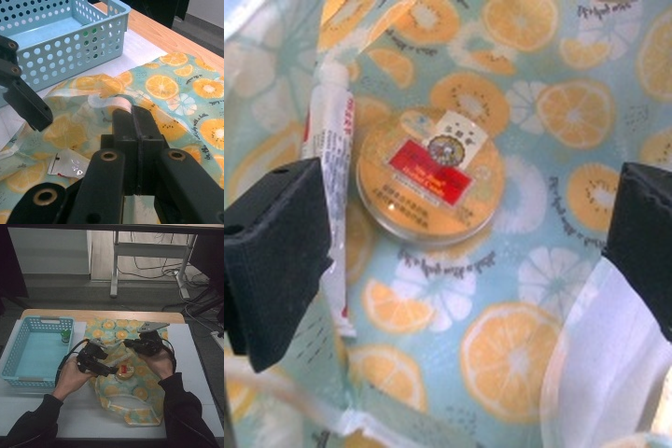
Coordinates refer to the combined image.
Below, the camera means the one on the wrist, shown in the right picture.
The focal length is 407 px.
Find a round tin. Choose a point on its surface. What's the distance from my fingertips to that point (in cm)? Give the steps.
Where the fingertips would meet: pixel (460, 206), depth ~ 10.8 cm
Round tin: pixel (430, 174), depth ~ 19.0 cm
Ahead = object depth - fingertip depth = 19.0 - 10.8 = 8.2 cm
Right of the fingertips ~ -1.0 cm
Down from the fingertips ~ -1.9 cm
Straight-line distance = sqrt(ahead**2 + right**2 + down**2) = sqrt(8.2**2 + (-1.0)**2 + (-1.9)**2) = 8.5 cm
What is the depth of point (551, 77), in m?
0.257
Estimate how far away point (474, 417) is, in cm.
17.3
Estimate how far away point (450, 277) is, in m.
0.196
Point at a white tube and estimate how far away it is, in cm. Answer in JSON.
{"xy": [329, 141], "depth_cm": 18.9}
